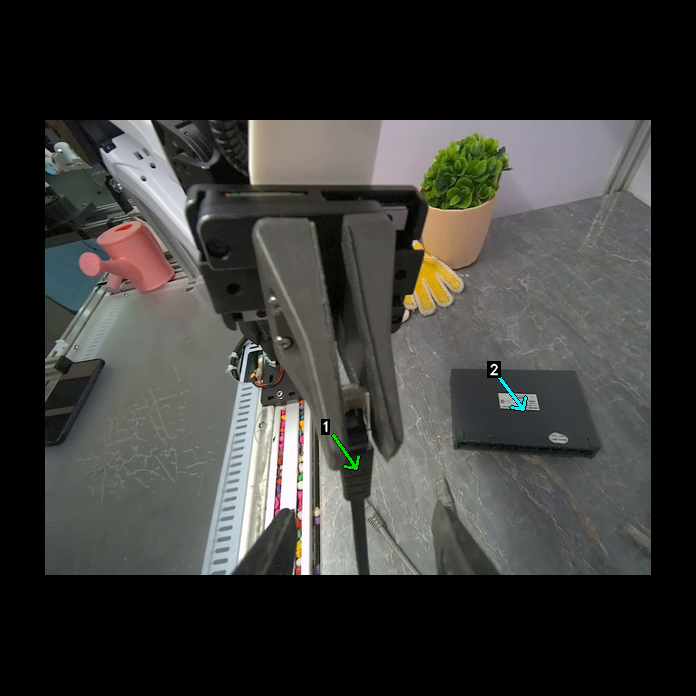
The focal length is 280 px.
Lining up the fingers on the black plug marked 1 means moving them 0.1cm to the left and 0.6cm up.
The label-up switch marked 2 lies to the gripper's right.
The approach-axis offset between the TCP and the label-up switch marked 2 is 23.0cm.
